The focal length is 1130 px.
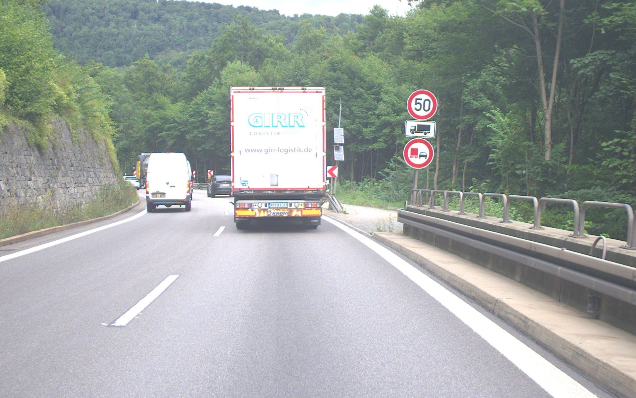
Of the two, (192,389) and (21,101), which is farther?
(21,101)

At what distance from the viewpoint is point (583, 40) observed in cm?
3162

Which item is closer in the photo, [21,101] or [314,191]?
[314,191]

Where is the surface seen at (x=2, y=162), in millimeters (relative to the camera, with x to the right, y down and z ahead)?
(-8397, -878, 30409)

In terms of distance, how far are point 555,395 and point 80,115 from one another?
4166 centimetres

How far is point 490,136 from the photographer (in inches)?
2542

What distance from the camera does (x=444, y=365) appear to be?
9217mm

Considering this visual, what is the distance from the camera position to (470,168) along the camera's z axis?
68091mm

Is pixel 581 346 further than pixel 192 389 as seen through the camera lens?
Yes

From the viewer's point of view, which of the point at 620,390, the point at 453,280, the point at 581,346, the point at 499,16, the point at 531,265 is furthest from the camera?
the point at 499,16

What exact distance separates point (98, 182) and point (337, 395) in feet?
135

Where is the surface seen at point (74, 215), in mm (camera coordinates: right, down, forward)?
(-7167, 607, 33741)

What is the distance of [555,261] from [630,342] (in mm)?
3133

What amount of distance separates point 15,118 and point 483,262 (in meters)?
18.4

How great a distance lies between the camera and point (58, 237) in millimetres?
28838

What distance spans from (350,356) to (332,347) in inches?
17.6

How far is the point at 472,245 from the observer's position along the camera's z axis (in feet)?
62.2

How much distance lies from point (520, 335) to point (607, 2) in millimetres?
23155

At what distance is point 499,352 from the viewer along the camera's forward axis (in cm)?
993

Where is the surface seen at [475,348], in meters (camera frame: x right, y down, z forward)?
(1.43, 1.35, 10.12)

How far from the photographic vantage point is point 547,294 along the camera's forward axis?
43.4 feet

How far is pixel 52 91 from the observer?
40091 mm

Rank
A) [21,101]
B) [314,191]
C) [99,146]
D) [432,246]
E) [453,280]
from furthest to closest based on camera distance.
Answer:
[99,146], [21,101], [314,191], [432,246], [453,280]
